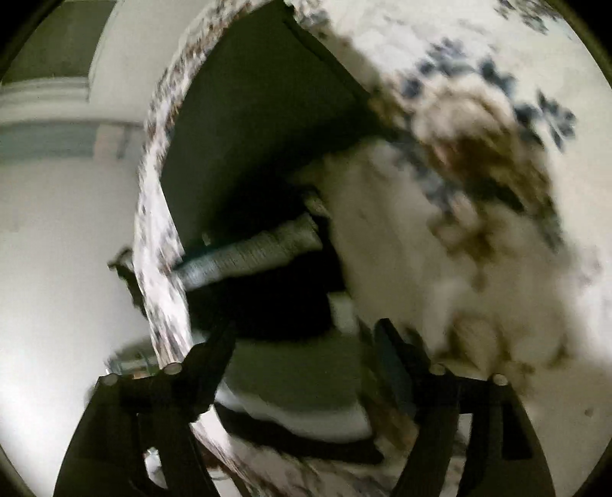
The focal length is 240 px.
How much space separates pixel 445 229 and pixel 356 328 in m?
0.11

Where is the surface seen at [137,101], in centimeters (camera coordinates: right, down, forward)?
(-108.7, -100.7, 95.6)

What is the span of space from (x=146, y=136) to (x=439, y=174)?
1008 mm

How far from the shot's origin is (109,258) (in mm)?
1312

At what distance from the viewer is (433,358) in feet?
0.49

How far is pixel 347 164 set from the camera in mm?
183

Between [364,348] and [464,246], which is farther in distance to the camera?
[364,348]

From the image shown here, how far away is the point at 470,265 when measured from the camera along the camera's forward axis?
13.4cm

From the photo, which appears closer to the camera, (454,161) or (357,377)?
(454,161)

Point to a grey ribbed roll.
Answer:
(253, 249)

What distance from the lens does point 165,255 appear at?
1.603 ft

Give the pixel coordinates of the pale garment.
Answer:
(298, 386)

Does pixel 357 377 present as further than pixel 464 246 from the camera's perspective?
Yes

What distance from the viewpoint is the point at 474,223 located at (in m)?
0.13

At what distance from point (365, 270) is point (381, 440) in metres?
0.18

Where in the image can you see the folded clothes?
(268, 153)

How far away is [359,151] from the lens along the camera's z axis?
176mm

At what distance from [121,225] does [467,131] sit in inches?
80.67

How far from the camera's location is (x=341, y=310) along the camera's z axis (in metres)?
0.20

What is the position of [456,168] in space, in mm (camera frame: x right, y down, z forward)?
(105, -62, 131)
